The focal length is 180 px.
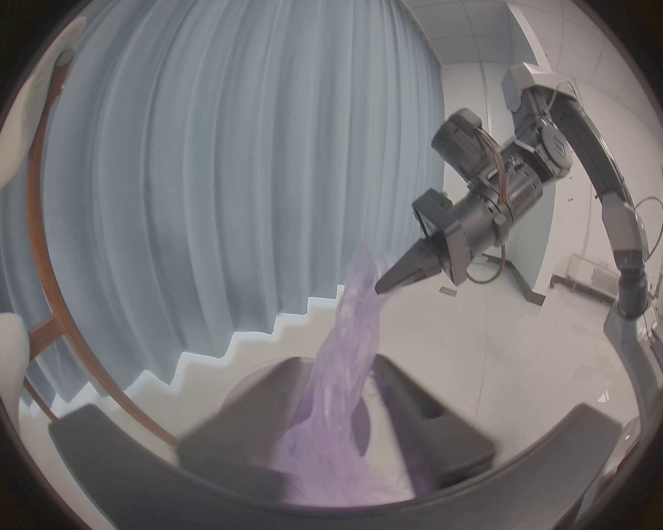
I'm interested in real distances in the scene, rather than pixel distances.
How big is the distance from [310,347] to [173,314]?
47.6 cm

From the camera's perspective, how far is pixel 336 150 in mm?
665

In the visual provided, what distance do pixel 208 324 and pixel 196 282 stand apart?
0.454 ft

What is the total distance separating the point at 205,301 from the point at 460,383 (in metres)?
0.832

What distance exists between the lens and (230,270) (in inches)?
21.13

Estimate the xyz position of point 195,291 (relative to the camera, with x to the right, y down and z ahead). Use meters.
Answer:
(-0.369, 0.069, 0.414)

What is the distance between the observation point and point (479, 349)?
1.888 feet

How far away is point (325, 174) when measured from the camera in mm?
697

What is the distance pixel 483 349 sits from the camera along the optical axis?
1.874 ft

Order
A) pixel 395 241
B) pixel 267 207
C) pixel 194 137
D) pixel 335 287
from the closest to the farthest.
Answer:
pixel 194 137, pixel 267 207, pixel 335 287, pixel 395 241

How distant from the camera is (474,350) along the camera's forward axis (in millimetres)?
575

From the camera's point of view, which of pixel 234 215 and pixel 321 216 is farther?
pixel 321 216

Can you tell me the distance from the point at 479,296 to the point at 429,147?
1.385 metres

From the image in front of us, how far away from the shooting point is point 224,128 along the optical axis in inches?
15.41

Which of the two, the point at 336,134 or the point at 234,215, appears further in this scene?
the point at 336,134

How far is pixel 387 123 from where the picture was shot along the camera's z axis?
85.6 cm

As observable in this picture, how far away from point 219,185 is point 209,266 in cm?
24.1

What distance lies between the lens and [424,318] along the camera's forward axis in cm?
80.2

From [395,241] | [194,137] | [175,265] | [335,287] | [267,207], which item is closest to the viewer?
[194,137]

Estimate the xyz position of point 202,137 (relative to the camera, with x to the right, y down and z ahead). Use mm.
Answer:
(-348, -344, 352)

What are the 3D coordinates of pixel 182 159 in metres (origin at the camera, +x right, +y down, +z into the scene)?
(-0.348, -0.249, 0.304)

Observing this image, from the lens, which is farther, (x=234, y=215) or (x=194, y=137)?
(x=234, y=215)

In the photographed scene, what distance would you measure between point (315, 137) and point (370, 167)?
354mm
